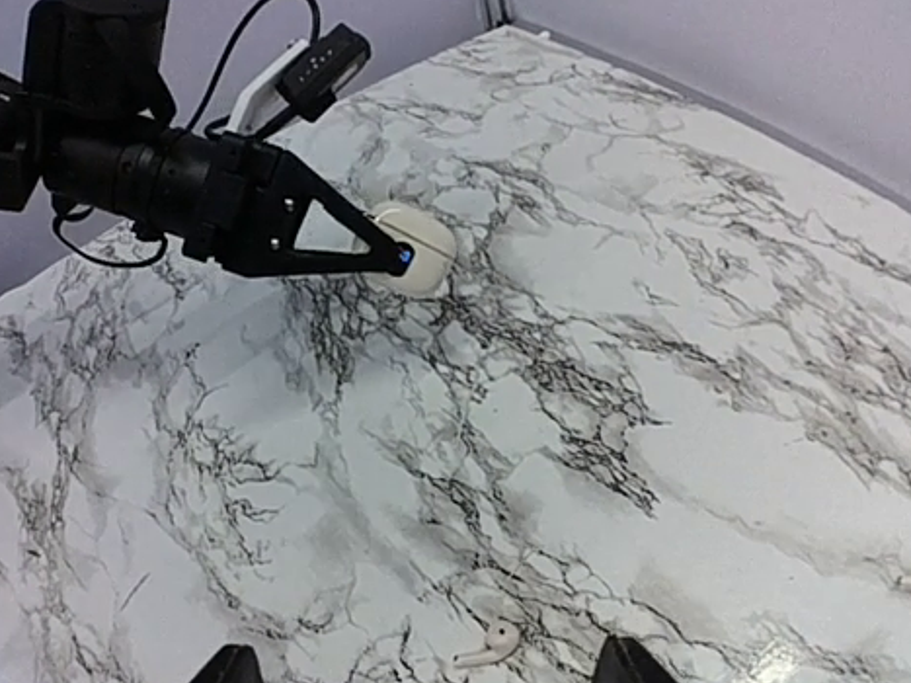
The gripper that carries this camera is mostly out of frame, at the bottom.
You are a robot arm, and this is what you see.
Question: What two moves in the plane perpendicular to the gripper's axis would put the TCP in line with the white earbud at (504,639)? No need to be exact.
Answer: 4 centimetres right; 17 centimetres down

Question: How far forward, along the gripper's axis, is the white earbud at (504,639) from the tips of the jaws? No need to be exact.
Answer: 14 centimetres

